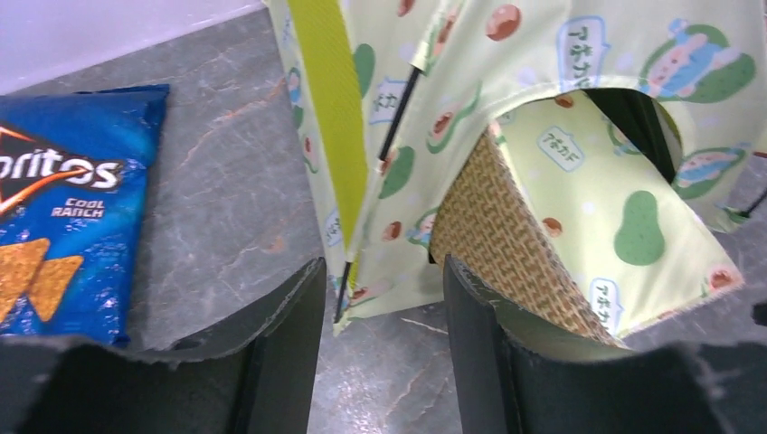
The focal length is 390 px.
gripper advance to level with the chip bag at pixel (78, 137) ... 8.0 inches
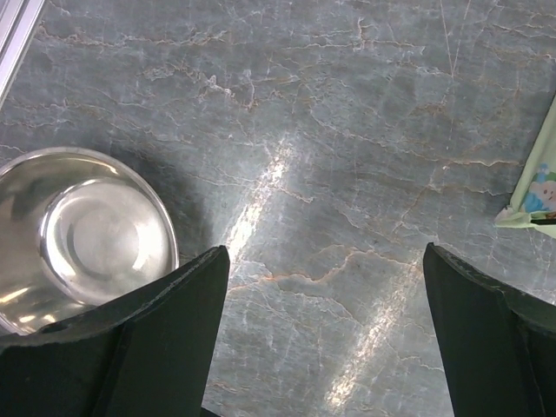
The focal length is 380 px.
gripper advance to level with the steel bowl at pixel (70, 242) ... 3.1 inches
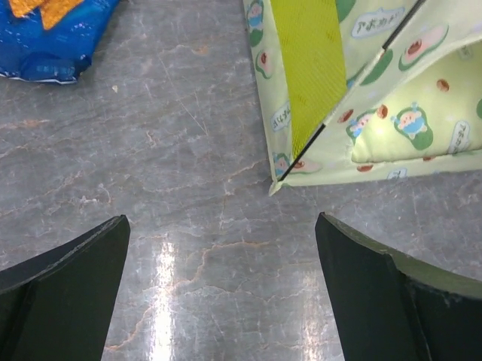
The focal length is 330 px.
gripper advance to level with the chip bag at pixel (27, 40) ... 12.0 inches
